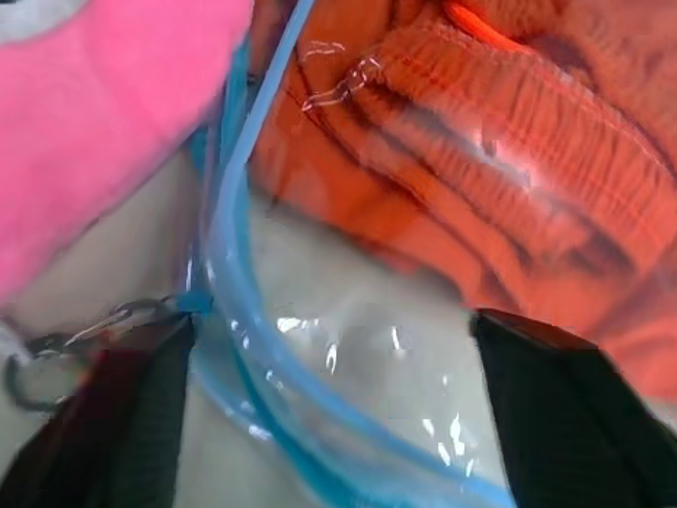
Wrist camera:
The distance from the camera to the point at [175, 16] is 4 inches.
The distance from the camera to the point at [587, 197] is 6 inches.
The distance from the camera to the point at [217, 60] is 5 inches.
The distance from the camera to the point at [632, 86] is 6 inches.
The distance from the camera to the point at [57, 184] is 4 inches.
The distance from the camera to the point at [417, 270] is 6 inches.
